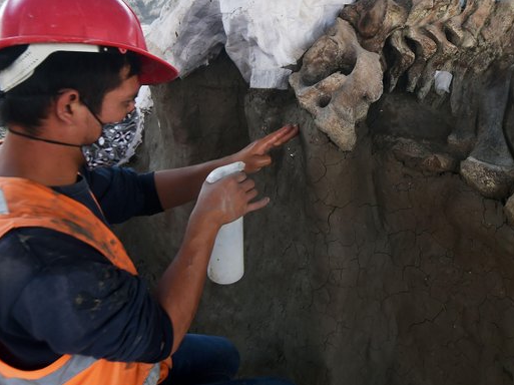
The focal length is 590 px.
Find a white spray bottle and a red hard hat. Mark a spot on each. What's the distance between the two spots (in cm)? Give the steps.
White spray bottle: at (226, 239), depth ~ 109.4 cm
Red hard hat: at (74, 20), depth ~ 83.8 cm
Difference in the image plane ~ 37.1 cm
Depth difference = 109.4 - 83.8 = 25.6 cm
Straight-line distance = sqrt(difference in the image plane**2 + depth difference**2) = sqrt(37.1**2 + 25.6**2) = 45.1 cm
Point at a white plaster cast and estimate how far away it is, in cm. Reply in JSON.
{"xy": [255, 8], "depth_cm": 122.2}
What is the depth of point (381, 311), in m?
1.24
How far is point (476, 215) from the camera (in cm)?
108.1
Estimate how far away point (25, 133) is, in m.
0.86
